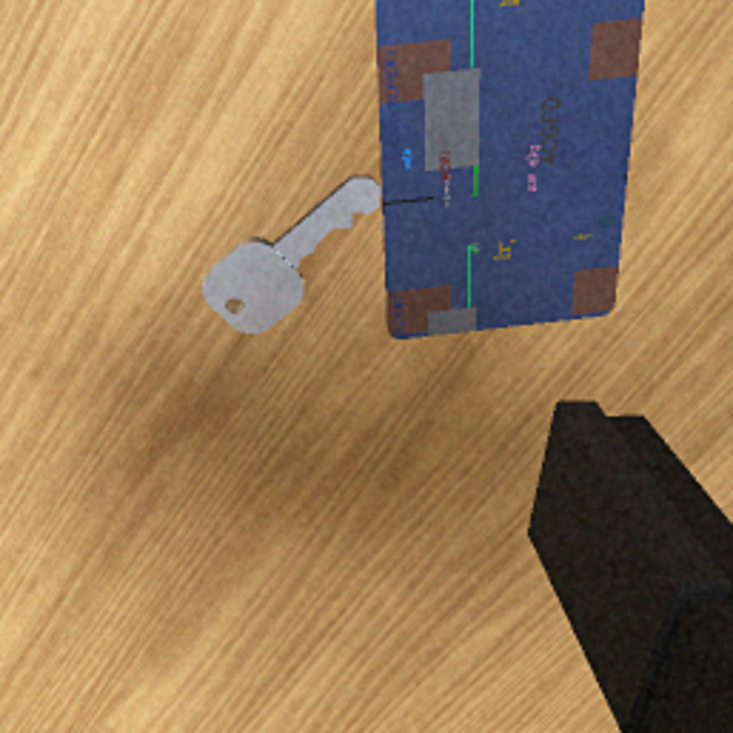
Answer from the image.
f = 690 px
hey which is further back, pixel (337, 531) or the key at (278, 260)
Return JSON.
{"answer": "pixel (337, 531)"}
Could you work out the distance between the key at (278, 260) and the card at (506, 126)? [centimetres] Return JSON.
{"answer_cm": 5.6}
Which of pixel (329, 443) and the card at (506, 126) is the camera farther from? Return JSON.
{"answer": "pixel (329, 443)"}
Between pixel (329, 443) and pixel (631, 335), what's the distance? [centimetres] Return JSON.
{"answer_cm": 7.8}
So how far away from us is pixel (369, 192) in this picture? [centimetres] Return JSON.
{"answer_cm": 14.5}
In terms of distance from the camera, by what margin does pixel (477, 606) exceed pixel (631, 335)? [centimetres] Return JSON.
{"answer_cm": 4.2}
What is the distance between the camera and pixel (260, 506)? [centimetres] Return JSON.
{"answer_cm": 19.0}
